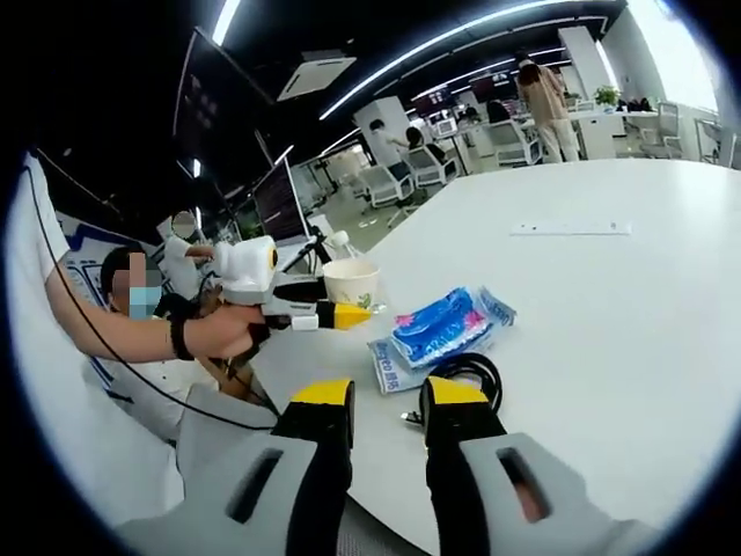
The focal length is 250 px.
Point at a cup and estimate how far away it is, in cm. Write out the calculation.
Pixel: (359, 278)
Edge pixels: (325, 278), (377, 286)
Apparent span = √((377 - 325)² + (286 - 278)²) = 53 px
Real span ≈ 6.3 cm
Depth = focal length · real span / apparent span = 250 · 6.3 / 53 = 29.7 cm
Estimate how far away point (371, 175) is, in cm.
322.3
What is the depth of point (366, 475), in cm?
20.6
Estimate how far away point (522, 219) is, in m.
0.527
